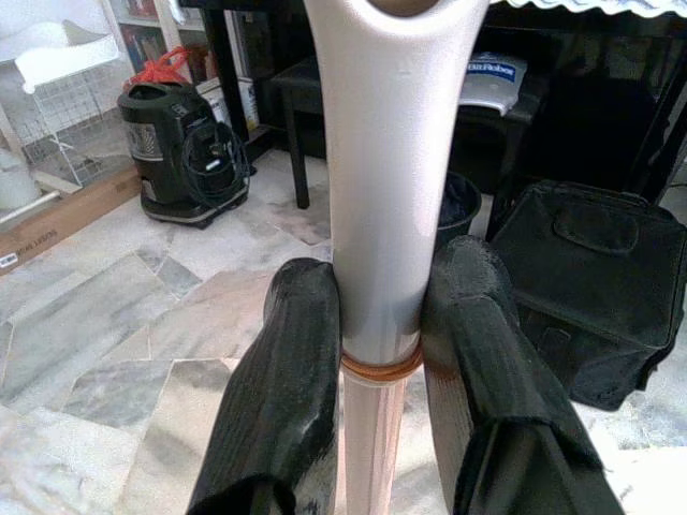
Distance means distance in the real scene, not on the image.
the point at column 206, row 158 to the point at column 143, row 300 dist ... 18 in
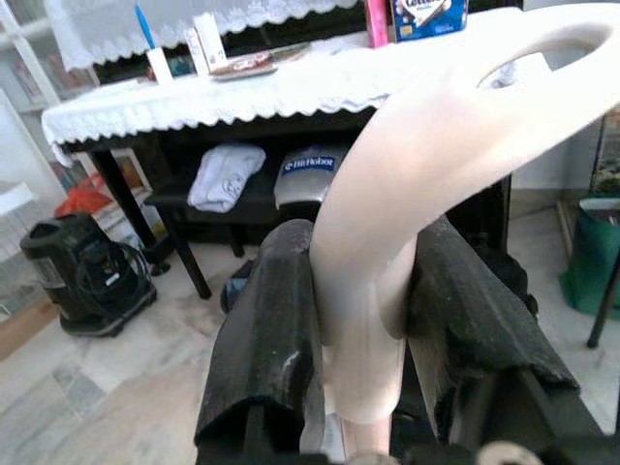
the point at column 71, row 258 to the point at column 449, row 232 dist ... 56 in
